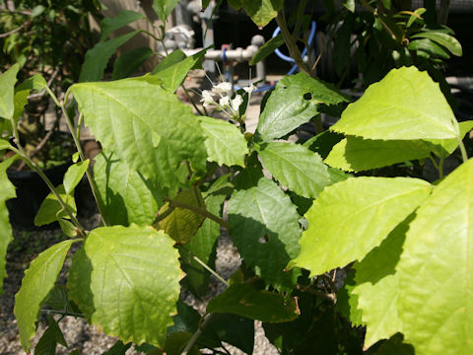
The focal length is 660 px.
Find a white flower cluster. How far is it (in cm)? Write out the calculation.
Location: (225, 98)
Opposite edges: (202, 98), (248, 97)
Span in the image = sqrt((248 - 202)^2 + (98 - 97)^2) = 46 px
Physical span: about 4.5 cm
Distance from the camera = focal length * physical span / span in the image = 660 * 4.5 / 46 = 64.6 cm
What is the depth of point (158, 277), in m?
0.492
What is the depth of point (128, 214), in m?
0.523
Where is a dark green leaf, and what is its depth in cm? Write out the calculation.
Location: (254, 304)
Opposite edges: (211, 300), (299, 311)
Span in the image = sqrt((299 - 211)^2 + (311 - 300)^2) = 89 px
Physical span: about 7.8 cm
Distance from the camera = focal length * physical span / span in the image = 660 * 7.8 / 89 = 57.8 cm
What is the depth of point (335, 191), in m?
0.469
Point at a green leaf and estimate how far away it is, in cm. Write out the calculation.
Location: (356, 219)
Opposite edges: (291, 262), (420, 179)
Span in the image = sqrt((420 - 291)^2 + (262 - 179)^2) = 153 px
Physical span: about 10.5 cm
Distance from the camera = focal length * physical span / span in the image = 660 * 10.5 / 153 = 45.3 cm
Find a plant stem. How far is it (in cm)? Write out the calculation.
Location: (78, 149)
Opposite edges: (47, 87), (106, 225)
Span in the image = sqrt((106 - 47)^2 + (225 - 87)^2) = 150 px
Physical span: about 12.1 cm
Distance from the camera = focal length * physical span / span in the image = 660 * 12.1 / 150 = 53.2 cm
